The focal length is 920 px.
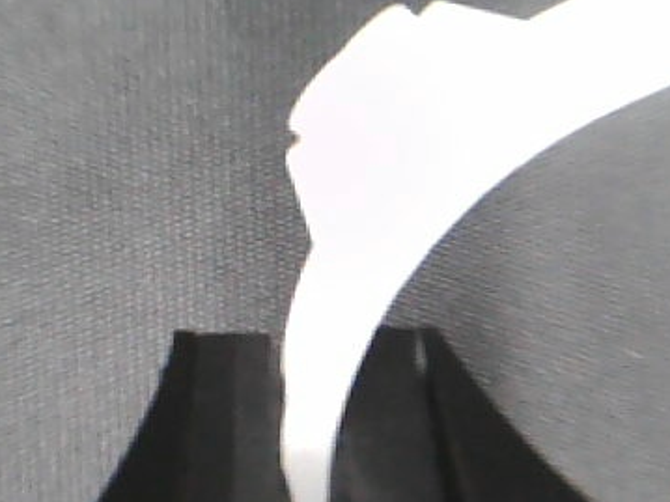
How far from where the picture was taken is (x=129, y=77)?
21.8cm

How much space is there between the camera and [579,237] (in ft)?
0.720

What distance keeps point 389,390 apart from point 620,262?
0.133m

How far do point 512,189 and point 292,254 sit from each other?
0.178ft

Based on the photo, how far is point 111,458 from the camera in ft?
0.768

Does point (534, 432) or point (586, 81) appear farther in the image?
point (534, 432)

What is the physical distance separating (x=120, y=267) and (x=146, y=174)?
24mm

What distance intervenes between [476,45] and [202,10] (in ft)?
0.401

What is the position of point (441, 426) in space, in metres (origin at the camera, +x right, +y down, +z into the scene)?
(0.011, 0.017, 0.096)

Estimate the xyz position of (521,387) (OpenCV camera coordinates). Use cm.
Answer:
(4.4, 3.2, 22.7)

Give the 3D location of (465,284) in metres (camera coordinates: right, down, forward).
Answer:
(0.031, 0.008, 0.223)

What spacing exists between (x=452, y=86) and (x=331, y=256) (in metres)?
0.024

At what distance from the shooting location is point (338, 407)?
10.1 cm

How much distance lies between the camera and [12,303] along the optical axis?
0.752 ft

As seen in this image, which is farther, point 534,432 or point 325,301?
point 534,432

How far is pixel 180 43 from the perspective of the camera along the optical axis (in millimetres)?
216

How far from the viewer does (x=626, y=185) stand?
216 mm

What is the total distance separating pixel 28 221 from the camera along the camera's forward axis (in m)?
0.226

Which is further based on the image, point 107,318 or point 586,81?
point 107,318

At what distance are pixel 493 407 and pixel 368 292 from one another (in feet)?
0.059

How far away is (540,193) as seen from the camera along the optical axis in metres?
0.218
